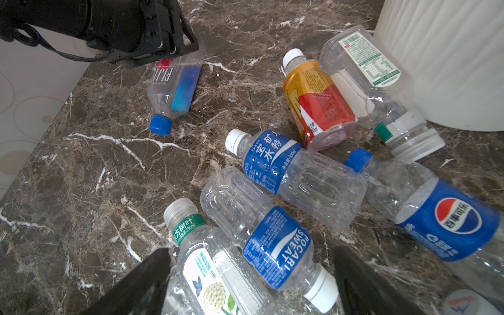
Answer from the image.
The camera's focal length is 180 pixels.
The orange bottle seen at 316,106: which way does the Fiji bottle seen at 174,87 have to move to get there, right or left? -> right
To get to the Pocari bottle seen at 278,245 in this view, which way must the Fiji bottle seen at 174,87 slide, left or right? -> right
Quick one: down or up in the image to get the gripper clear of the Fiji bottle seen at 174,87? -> down
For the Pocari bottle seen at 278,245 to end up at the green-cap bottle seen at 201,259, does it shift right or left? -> left
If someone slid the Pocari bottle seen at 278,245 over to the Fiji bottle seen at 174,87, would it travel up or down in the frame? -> up
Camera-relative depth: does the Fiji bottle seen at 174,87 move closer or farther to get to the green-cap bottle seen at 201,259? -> closer
